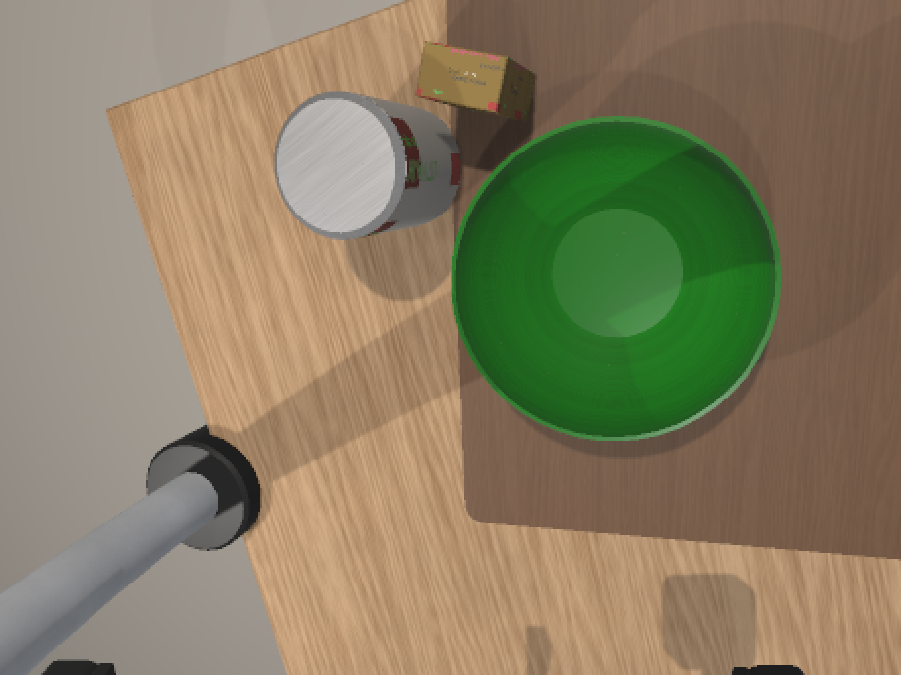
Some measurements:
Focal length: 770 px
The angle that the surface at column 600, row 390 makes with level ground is 46°.
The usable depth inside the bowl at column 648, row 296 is 6 cm.
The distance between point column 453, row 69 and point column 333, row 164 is 8 cm.
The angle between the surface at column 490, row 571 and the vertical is 90°.
